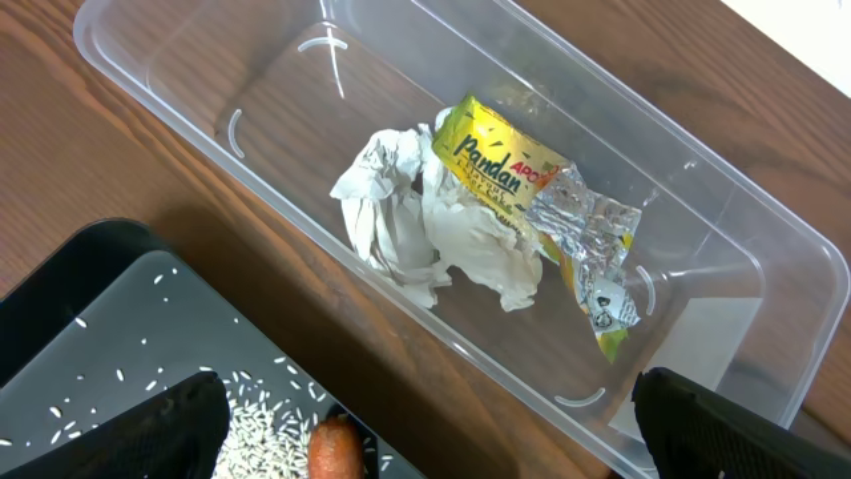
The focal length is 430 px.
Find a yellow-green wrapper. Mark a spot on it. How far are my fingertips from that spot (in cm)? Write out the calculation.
Where the fingertips would meet: pixel (424, 393), depth ≈ 9.5 cm
Yellow-green wrapper: pixel (517, 173), depth ≈ 23.8 cm
Forward = object depth − fingertip depth = 23.8 − 9.5 = 14.3 cm
Right of the fingertips ≈ 5.0 cm
Down from the fingertips ≈ -7.1 cm
Straight-line distance = √(forward² + right² + down²) = √(14.3² + 5.0² + (-7.1)²) = 16.7 cm
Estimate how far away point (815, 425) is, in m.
0.27
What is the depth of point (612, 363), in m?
0.26
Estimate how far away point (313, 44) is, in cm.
28.1
